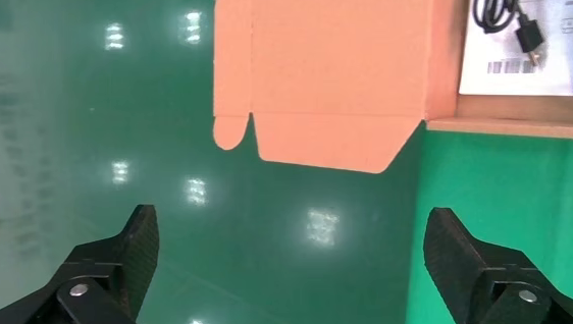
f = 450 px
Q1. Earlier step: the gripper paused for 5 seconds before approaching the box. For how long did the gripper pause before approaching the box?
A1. 5 seconds.

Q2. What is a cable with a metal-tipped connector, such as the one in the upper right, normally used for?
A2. Charging devices or transferring data.

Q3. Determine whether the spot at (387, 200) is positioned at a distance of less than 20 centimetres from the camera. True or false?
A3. False.

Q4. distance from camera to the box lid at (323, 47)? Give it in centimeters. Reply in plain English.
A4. About 38.9 centimetres from the camera.

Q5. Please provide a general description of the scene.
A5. An open orange cardboard box extends from the top of the view over a glossy dark green surface, with a brighter green area at the right. A black cable and a white item with a barcode are visible in the upper right corner. Two black gripper fingers appear at the lower left and lower right, and several light reflections shine on the surface.

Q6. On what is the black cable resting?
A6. The black cable is resting on a white item with a printed barcode.

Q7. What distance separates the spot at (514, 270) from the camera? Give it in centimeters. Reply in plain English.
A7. 12.0 centimetres from the camera.

